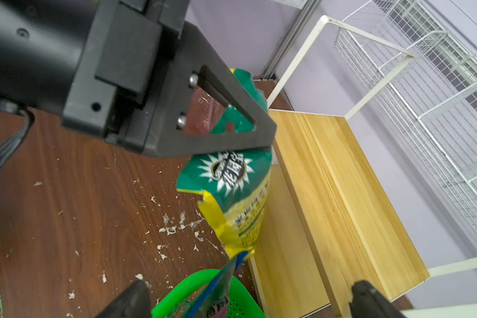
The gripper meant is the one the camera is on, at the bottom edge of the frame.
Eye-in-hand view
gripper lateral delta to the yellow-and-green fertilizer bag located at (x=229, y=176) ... 12 mm to the left
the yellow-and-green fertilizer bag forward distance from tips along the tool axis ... 60 mm
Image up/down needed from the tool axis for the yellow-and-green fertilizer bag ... up
